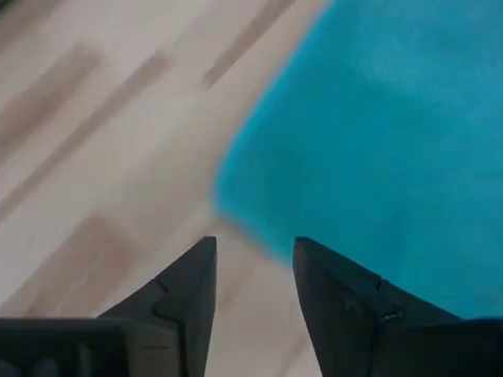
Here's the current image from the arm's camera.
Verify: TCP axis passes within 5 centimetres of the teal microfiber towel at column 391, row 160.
no
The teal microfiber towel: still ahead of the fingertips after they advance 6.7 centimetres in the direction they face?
yes
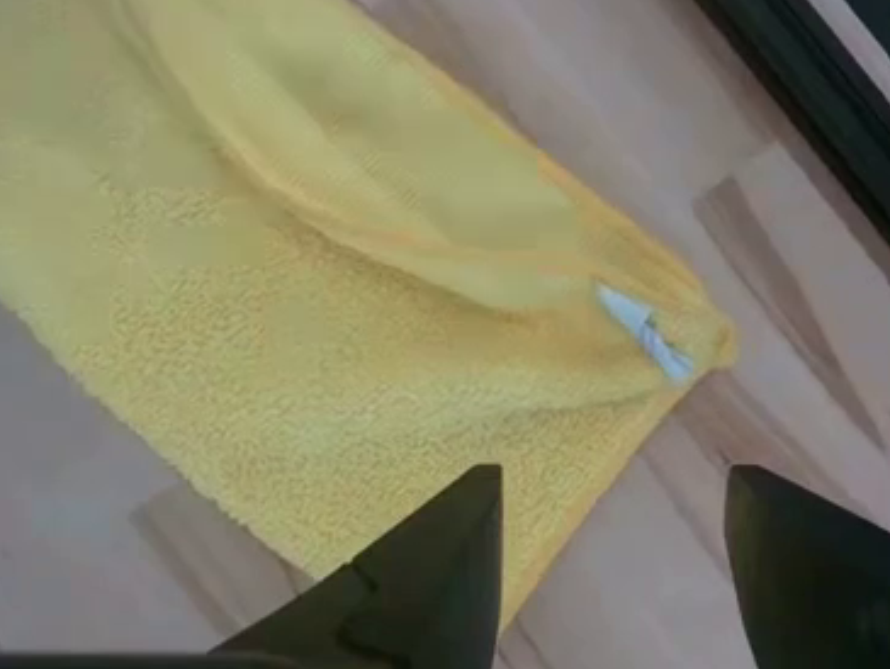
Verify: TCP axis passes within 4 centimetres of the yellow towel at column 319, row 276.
no
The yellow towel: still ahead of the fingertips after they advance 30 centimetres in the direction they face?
no
